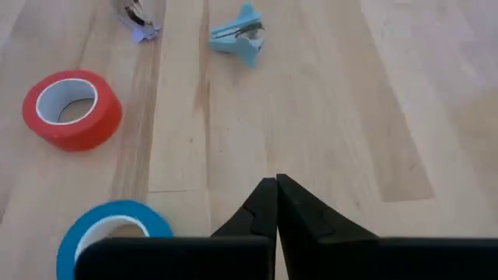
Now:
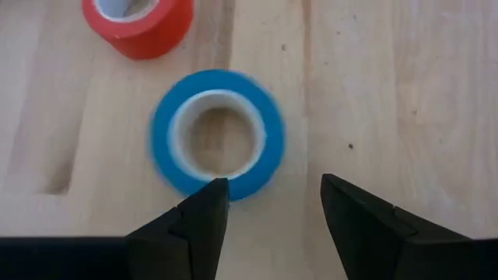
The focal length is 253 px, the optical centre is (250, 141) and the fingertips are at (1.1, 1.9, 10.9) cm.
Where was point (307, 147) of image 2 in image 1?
[209, 209]
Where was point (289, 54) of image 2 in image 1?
[195, 144]
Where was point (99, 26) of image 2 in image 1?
[38, 128]
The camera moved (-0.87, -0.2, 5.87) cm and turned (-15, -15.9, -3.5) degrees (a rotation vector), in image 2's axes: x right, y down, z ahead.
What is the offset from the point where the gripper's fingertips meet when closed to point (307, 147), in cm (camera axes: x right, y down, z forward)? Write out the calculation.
Match in image 1: (209, 209)
Lens distortion: small
Corrected for the turn = (209, 209) rotated by (15, 15.9, 3.5) degrees = (278, 140)
Disparity in x = 278 − 307 = -29 px
Pixels from centre = 278 − 250 = 28 px
Depth = (focal length × move right − pixels from centre × move ahead) ÷ disparity = (253 × (-0.87) − 28 × 5.87) ÷ (-29) = (-220.11 − 164.36) ÷ (-29) = -384.47 ÷ (-29) = 13.3 cm
Right of the camera = (x − centre x) × depth ÷ focal length = (307 − 250) × 13.3 ÷ 253 = 3.0 cm
Down from the camera = (y − centre y) × depth ÷ focal length = (147 − 141) × 13.3 ÷ 253 = 0.3 cm
Offset = (right, down, depth) − fingertips = (3.0, 0.3, 13.3) − (1.1, 1.9, 10.9) = (1.9, -1.6, 2.4) cm
Between the fingers? no
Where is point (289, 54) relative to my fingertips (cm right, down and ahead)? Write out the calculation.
Match in image 1: (195, 144)
Lens distortion: small
Corrected for the turn = (195, 144) rotated by (15, 15.9, 3.5) degrees = (268, 75)
Disparity in x = 268 − 289 = -21 px
Pixels from centre = 268 − 250 = 18 px
Depth = (focal length × move right − pixels from centre × move ahead) ÷ disparity = (253 × (-0.87) − 18 × 5.87) ÷ (-21) = (-220.11 − 105.66) ÷ (-21) = -325.77 ÷ (-21) = 15.5 cm
Right of the camera = (x − centre x) × depth ÷ focal length = (289 − 250) × 15.5 ÷ 253 = 2.4 cm
Down from the camera = (y − centre y) × depth ÷ focal length = (54 − 141) × 15.5 ÷ 253 = -5.3 cm
Offset = (right, down, depth) − fingertips = (2.4, -5.3, 15.5) − (1.1, 1.9, 10.9) = (1.3, -7.2, 4.6) cm
Between the fingers? no
